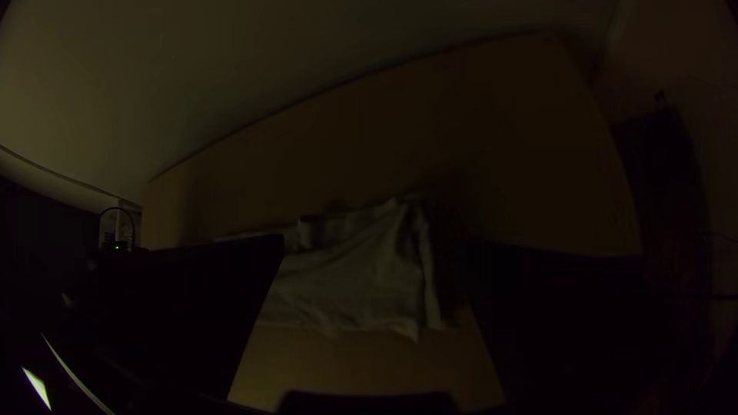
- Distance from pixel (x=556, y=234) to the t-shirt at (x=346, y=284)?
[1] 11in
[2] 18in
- 1
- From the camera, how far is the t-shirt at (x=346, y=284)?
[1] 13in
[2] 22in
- 1
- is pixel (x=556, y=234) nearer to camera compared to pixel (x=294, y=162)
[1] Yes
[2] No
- 1
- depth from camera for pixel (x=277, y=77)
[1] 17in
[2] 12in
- 1
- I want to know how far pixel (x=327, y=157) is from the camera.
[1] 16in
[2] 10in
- 1
